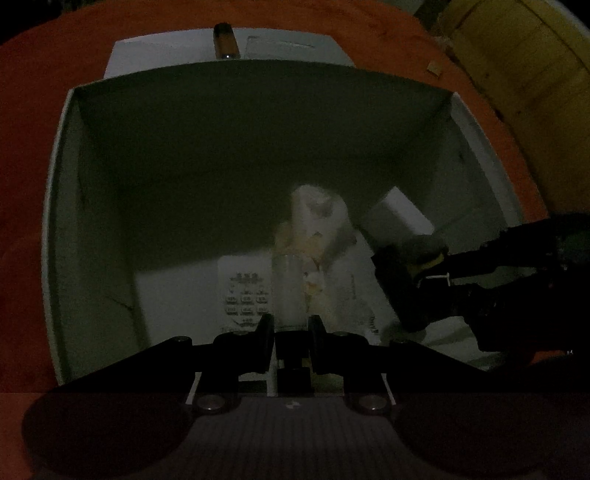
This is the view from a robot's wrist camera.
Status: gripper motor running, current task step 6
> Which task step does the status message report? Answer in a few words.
Step 6
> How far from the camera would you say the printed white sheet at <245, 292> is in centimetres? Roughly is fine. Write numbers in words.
Twenty-two centimetres.
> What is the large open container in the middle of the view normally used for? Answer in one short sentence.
It is normally used for holding and storing things.
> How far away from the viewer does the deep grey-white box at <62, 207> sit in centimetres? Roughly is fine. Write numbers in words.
Ten centimetres.
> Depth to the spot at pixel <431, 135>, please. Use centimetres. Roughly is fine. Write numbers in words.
Twenty-seven centimetres.
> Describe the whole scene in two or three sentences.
A dimly lit, open grey-white box sits on a reddish-orange surface with a few items inside, including a crumpled pale wrapper-like item, a small white block and a piece with dark printing. Black gripper fingers reach in from the bottom edge, and another dark mechanical arm reaches in from the right. A brown cylindrical object lies just beyond the far side of the box.
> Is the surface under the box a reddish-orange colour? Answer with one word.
Yes
